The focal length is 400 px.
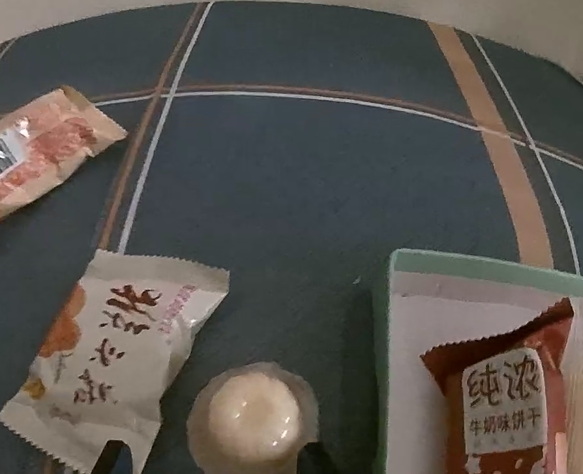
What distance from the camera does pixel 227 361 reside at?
14.4 cm

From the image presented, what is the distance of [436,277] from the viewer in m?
0.15

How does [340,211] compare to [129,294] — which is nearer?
[129,294]

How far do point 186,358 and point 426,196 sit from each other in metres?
0.14

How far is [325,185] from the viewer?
0.638 feet

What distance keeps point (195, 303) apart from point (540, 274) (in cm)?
14.1

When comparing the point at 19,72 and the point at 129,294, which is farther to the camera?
the point at 19,72

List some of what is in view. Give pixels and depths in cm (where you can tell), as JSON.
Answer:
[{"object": "pale green box", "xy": [396, 301]}, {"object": "small cream-coloured jelly cup", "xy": [253, 429], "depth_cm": 10.0}, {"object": "brown-and-white biscuit packet", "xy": [501, 426], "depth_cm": 10.7}]

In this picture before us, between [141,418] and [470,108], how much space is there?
0.874 feet

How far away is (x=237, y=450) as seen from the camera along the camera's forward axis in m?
0.10

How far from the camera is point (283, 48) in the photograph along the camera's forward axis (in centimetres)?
26.9

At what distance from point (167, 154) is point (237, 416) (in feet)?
0.48

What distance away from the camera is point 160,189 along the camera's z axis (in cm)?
18.9

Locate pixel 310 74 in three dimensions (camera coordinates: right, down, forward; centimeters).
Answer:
(1.6, -10.8, 25.0)

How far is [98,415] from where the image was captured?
0.383 feet

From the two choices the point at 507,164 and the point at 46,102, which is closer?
the point at 46,102

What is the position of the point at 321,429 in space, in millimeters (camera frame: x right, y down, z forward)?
(13, 68, 132)

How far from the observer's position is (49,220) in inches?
6.99
